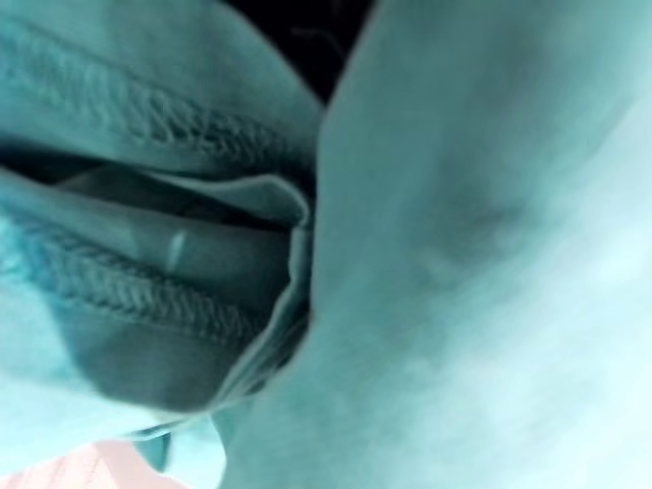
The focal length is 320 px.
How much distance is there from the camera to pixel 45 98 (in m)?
0.057

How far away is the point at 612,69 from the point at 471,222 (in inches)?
0.71

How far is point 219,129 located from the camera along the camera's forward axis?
2.39 inches

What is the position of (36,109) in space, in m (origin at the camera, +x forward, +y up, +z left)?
(0.058, 0.028, 0.054)

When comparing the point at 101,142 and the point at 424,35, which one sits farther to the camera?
the point at 101,142

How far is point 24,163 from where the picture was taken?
6.4 cm

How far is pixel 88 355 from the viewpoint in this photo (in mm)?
62

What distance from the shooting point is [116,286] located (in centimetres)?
6.1

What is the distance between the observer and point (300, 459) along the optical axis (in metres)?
0.051

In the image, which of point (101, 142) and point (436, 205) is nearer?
point (436, 205)

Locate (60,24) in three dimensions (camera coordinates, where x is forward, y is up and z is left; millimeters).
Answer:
(53, 41, 47)

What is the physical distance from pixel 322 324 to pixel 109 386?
0.156 feet

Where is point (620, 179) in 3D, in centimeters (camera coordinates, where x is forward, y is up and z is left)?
(3.3, 0.9, -3.0)

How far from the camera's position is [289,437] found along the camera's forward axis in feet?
0.170

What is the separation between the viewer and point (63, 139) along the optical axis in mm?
60

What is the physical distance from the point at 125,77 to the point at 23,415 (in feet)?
0.225

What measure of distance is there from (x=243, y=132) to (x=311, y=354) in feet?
0.140

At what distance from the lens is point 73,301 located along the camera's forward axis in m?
0.060
